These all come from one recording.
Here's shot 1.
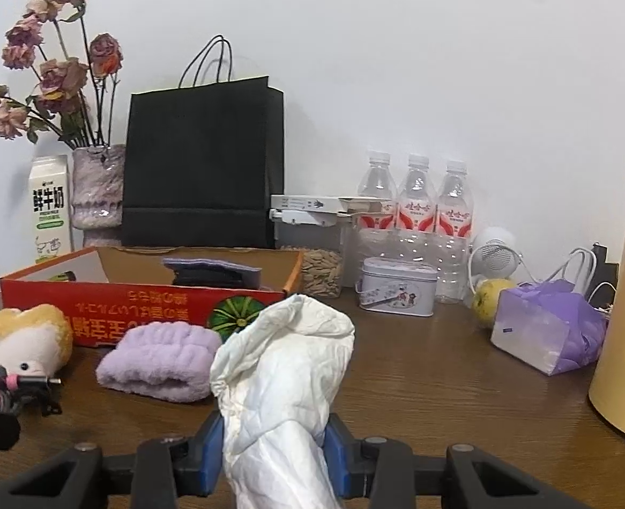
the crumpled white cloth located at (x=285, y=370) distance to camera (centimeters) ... 12.8
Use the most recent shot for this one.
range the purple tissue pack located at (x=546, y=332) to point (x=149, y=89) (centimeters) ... 76.0
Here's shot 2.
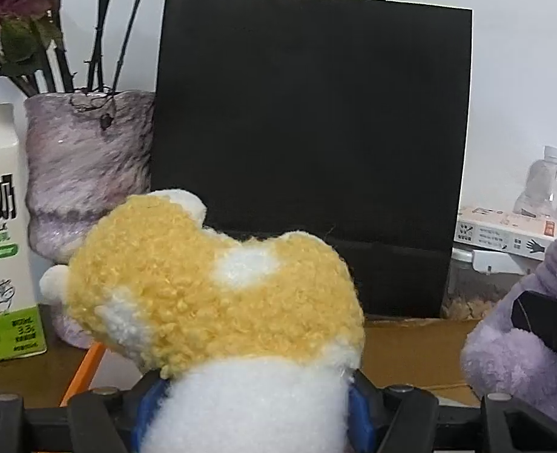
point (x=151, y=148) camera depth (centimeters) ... 35.4
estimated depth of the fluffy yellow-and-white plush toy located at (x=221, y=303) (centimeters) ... 11.8
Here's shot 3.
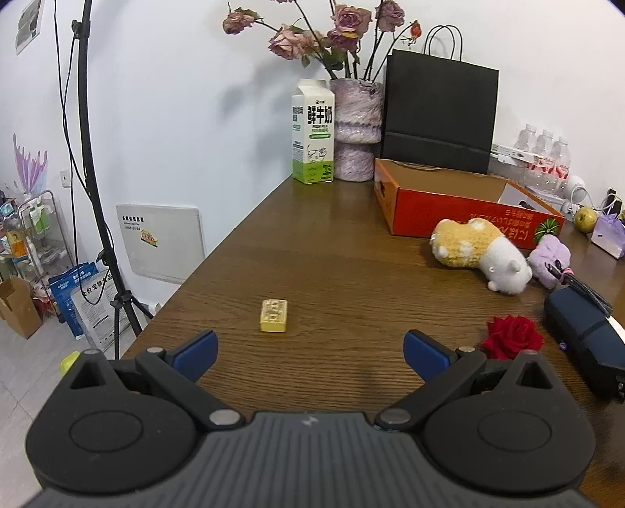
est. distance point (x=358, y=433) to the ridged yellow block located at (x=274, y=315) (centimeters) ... 19.3
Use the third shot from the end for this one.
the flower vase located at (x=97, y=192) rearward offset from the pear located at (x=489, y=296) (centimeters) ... 13.2
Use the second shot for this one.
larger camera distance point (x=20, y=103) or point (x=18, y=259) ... point (x=20, y=103)
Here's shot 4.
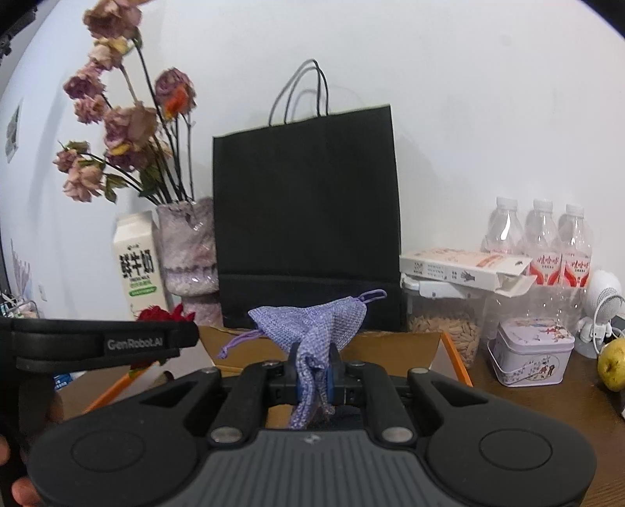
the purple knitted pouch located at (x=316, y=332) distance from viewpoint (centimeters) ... 12.5
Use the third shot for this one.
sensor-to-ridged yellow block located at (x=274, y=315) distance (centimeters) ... 24.3
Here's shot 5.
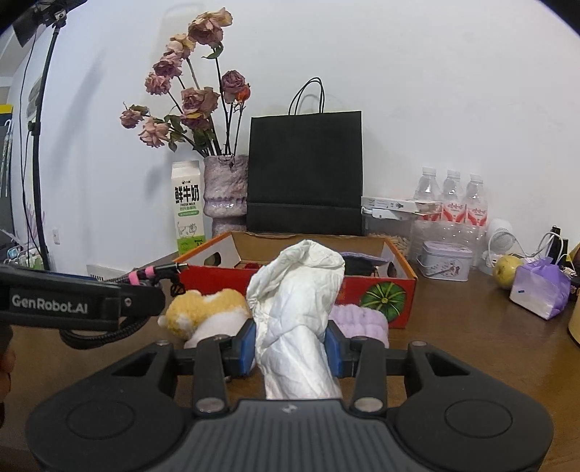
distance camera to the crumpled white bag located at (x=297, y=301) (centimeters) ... 12.9
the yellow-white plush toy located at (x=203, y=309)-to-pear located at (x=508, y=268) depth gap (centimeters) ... 11.8
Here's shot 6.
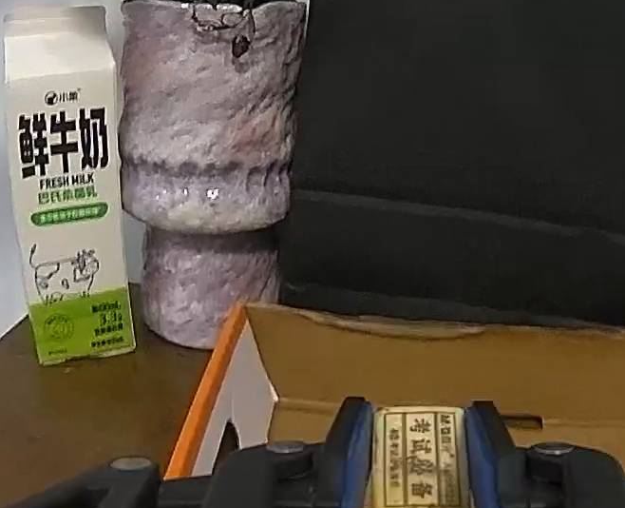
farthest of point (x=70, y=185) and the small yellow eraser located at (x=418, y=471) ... point (x=70, y=185)
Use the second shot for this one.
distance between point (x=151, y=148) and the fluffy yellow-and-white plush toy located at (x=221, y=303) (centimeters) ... 26.6
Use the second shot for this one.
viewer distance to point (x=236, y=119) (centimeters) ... 34.9
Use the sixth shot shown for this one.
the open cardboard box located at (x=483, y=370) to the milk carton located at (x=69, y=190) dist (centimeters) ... 28.2
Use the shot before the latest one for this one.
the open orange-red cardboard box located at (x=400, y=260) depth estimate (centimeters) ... 38.3
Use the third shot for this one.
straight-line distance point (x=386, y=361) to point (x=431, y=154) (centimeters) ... 53.0
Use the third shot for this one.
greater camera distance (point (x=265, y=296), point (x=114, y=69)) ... point (x=114, y=69)
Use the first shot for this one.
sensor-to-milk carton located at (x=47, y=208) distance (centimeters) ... 58.8
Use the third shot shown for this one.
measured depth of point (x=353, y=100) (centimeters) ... 55.2
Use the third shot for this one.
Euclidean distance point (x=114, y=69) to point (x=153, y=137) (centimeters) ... 34.6
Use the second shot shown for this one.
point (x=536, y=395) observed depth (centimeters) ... 12.6
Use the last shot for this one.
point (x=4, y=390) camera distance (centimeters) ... 44.0
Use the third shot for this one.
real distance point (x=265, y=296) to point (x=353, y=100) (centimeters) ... 48.2
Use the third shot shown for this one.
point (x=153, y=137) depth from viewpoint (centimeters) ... 81.6
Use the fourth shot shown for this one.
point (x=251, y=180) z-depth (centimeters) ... 35.4
